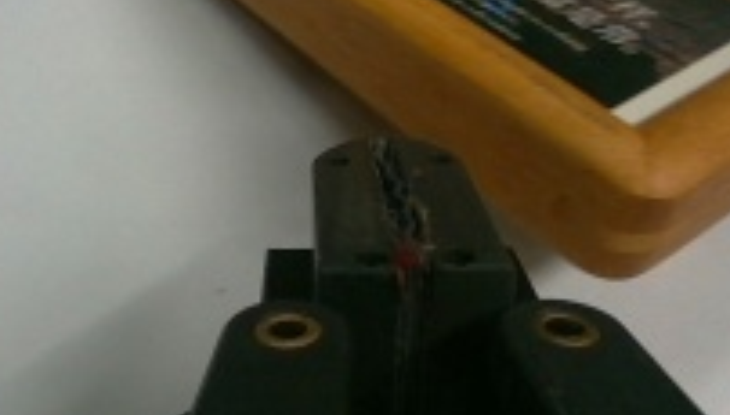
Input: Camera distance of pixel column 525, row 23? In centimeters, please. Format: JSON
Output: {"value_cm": 15.7}
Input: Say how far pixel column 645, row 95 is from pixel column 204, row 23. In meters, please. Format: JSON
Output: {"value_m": 0.105}
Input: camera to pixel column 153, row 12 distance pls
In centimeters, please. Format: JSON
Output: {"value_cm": 19.0}
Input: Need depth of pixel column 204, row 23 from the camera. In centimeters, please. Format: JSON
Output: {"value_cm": 19.1}
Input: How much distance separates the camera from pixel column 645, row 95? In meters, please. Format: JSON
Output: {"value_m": 0.145}
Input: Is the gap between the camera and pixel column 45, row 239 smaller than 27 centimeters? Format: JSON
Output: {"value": true}
